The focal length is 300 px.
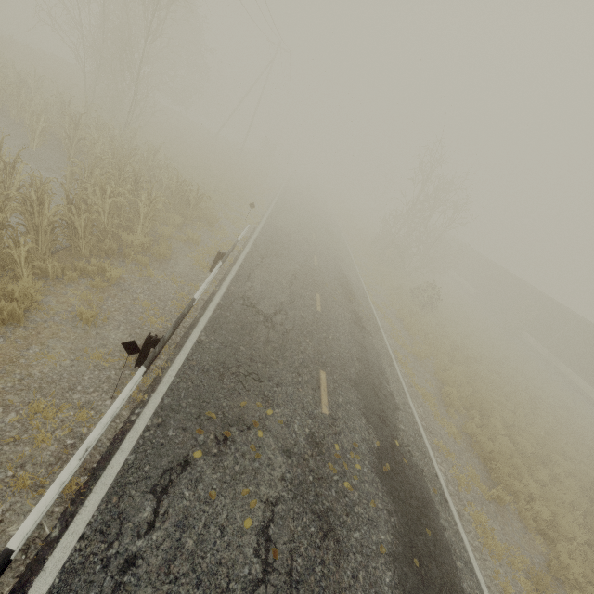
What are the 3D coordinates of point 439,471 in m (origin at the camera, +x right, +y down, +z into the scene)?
(3.82, 4.67, 7.97)

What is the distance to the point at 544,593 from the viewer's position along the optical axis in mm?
6691

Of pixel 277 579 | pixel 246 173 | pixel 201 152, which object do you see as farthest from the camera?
pixel 246 173

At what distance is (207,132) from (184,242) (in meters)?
30.7

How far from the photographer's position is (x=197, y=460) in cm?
488

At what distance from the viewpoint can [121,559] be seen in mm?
3553

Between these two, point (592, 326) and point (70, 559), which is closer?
point (70, 559)

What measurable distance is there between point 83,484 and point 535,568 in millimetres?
9833

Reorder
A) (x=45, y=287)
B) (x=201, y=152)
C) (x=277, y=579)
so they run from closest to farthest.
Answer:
(x=277, y=579)
(x=45, y=287)
(x=201, y=152)

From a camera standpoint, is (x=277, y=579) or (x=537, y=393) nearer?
(x=277, y=579)

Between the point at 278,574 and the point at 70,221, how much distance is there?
8631 millimetres

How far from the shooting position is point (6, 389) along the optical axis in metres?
4.52

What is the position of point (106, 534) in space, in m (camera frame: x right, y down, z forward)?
(-2.36, 2.93, 3.67)

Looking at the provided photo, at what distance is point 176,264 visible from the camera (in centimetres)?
974

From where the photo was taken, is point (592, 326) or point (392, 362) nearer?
point (392, 362)

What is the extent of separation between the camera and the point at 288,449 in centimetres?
589

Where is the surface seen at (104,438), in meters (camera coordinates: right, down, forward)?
(-2.99, 2.20, 4.61)

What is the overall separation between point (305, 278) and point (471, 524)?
999cm

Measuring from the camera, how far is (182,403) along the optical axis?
18.4ft

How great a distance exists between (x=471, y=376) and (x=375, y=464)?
430 inches

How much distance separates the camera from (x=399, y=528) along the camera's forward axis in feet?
19.0
